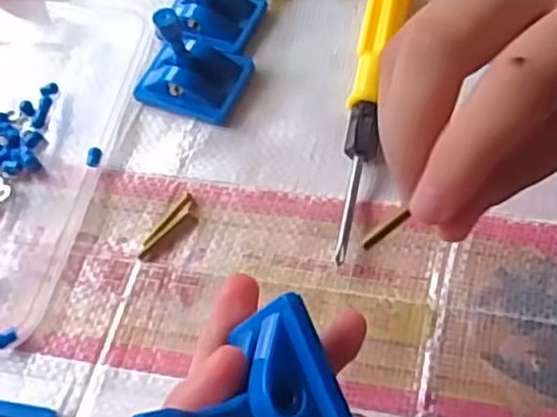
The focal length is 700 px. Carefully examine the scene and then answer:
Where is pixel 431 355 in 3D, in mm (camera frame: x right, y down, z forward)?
(53, 50, 242)

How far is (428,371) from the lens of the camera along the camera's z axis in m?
0.241

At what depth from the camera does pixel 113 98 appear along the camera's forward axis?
0.317m

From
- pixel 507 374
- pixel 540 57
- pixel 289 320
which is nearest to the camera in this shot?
pixel 540 57

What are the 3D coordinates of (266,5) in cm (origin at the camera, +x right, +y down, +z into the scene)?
(-0.6, -9.6, 32.4)

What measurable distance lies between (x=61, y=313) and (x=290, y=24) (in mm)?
156

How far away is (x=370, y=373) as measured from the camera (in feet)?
0.804

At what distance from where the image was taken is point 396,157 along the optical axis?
170 millimetres

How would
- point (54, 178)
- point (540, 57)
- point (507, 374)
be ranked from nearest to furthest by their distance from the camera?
point (540, 57), point (507, 374), point (54, 178)

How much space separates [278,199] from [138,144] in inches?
2.73

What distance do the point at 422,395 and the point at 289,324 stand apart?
84 millimetres

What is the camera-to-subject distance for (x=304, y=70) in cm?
30.9

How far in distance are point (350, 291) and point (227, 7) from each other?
144 mm

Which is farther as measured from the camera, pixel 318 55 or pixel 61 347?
pixel 318 55

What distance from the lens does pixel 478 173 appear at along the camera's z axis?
0.151 meters

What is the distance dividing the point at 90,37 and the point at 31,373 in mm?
152

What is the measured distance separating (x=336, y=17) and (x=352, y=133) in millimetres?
76

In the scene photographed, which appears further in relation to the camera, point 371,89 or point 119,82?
point 119,82

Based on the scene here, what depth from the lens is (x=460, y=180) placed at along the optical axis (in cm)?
15.3

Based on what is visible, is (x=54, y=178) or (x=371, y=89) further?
(x=54, y=178)

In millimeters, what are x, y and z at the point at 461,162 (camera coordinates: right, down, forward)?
(40, -10, 151)

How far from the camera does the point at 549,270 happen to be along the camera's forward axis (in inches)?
9.70

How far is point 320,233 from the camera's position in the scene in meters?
0.271
